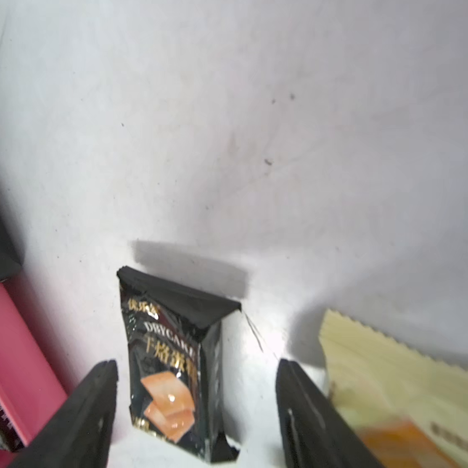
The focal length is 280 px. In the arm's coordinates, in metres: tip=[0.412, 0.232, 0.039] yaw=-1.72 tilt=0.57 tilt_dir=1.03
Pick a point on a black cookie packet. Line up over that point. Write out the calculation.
Black cookie packet: pixel (172, 314)
Spot straight below the gripper: (210, 365)
Error right in the picture ≈ -0.015 m
Error up in the picture ≈ 0.016 m
Picture right, in the arm's axes = (cos(yaw), sin(yaw)) = (cos(-1.72), sin(-1.72)) = (-0.149, -0.989)
Picture up, in the arm's axes = (-sin(yaw), cos(yaw)) = (0.989, -0.149)
Move = error right · picture right + error up · picture up = -0.015 · (-0.149, -0.989) + 0.016 · (0.989, -0.149) = (0.018, 0.012) m
Goal = tip + move = (0.412, 0.232) + (0.018, 0.012) = (0.430, 0.244) m
Length of the move = √(0.018² + 0.012²) = 0.022 m
Lined up to begin with (within 0.02 m)? 0.022 ≥ 0.02, so no
